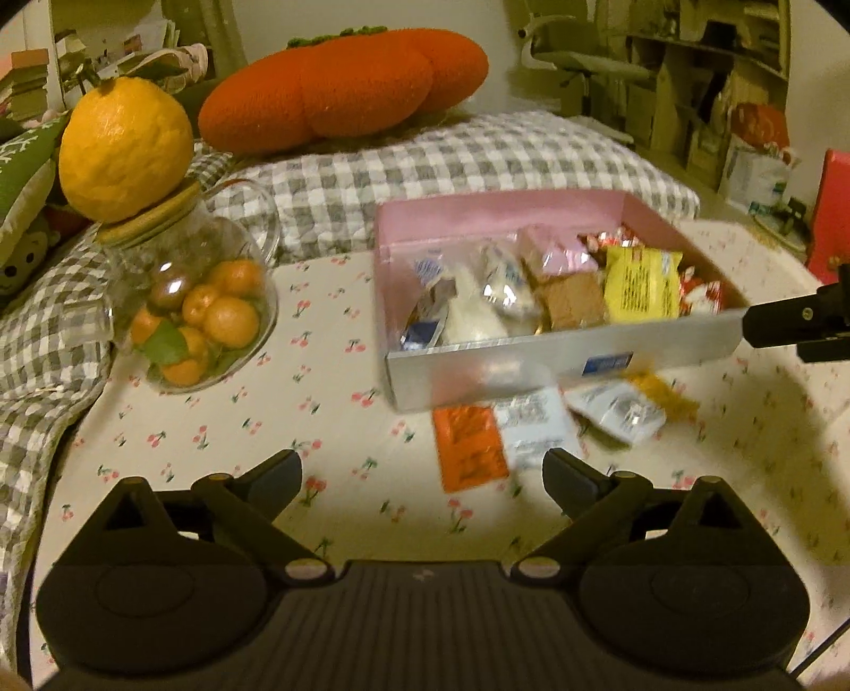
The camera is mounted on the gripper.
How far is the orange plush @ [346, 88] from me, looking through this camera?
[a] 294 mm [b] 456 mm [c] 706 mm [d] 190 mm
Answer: a
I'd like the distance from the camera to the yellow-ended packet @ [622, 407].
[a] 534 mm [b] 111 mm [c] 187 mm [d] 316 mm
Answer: c
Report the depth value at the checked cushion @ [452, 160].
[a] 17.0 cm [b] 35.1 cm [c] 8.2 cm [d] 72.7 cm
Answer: b
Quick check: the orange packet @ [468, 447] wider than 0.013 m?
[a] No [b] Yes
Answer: b
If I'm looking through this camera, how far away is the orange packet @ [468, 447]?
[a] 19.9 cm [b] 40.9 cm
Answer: a
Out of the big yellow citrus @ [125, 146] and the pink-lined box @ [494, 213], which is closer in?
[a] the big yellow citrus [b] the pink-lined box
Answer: a
